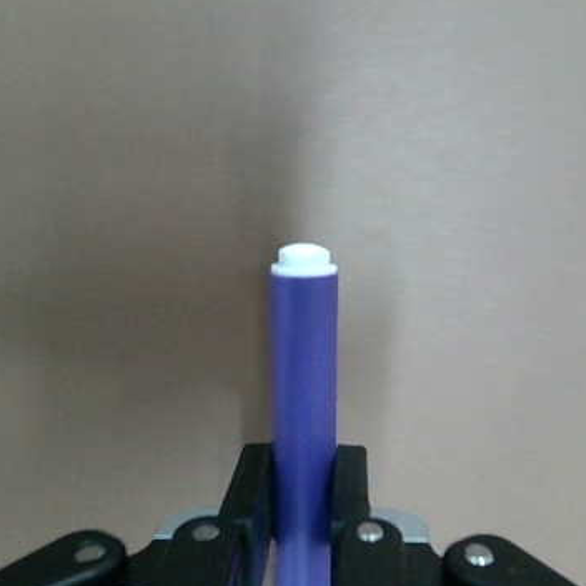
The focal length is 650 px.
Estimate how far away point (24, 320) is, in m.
0.196
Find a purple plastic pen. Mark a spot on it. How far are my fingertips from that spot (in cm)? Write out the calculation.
Where the fingertips would meet: pixel (302, 485), depth ≈ 16.4 cm
Purple plastic pen: pixel (302, 385), depth ≈ 14.7 cm
Ahead = object depth - fingertip depth = 14.7 - 16.4 = -1.7 cm
Right of the fingertips ≈ 0.1 cm
Down from the fingertips ≈ -3.0 cm
Total distance = √(ahead² + right² + down²) = √((-1.7)² + 0.1² + (-3.0)²) = 3.4 cm
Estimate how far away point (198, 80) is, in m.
0.194
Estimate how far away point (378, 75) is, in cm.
19.8
